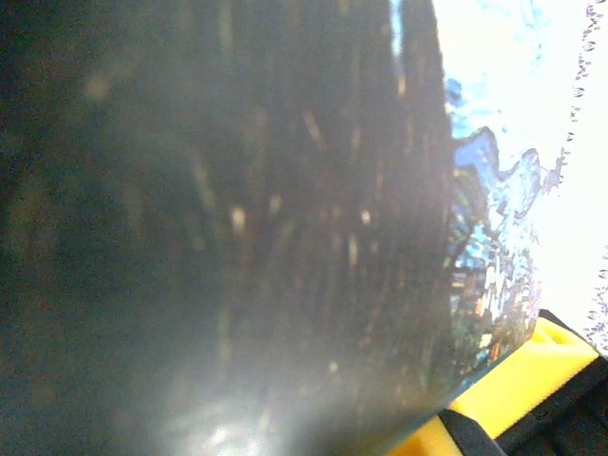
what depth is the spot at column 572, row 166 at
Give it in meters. Roughly 0.515m from the viewpoint.
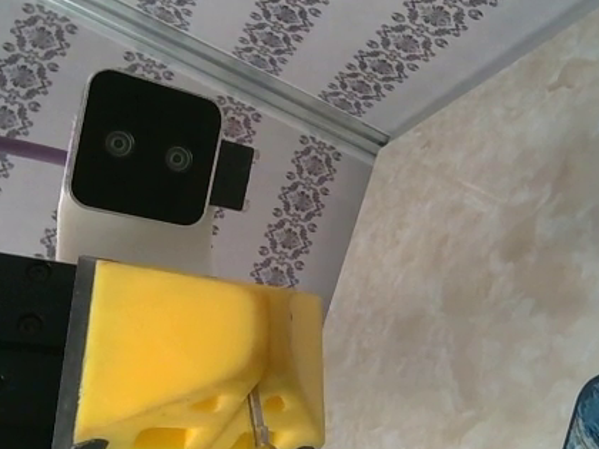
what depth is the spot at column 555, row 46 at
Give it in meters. Roughly 0.495m from the viewpoint.
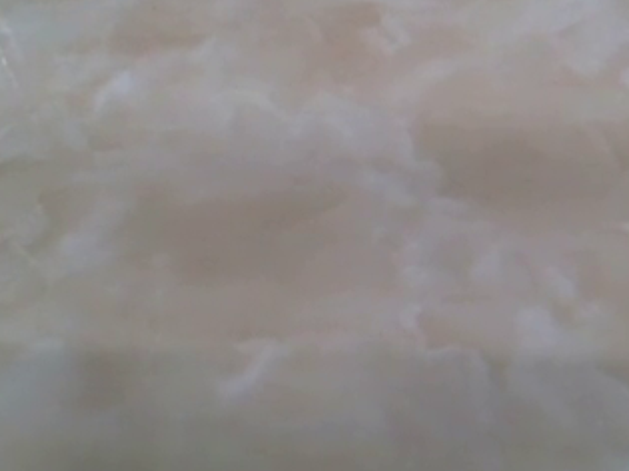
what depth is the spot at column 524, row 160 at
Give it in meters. Roughly 0.203m from the viewpoint.
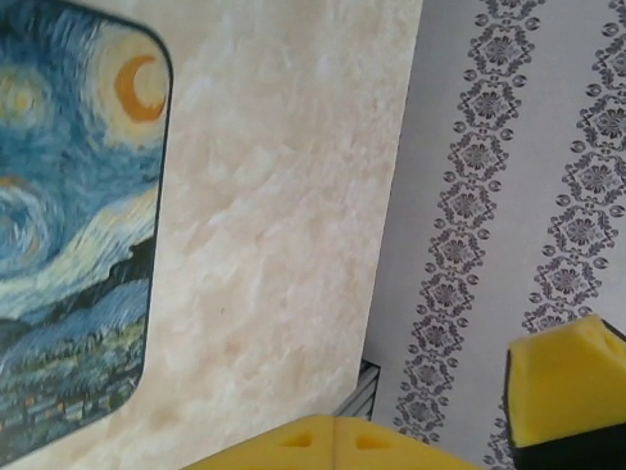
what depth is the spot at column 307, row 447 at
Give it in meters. Roughly 0.077m from the viewpoint.
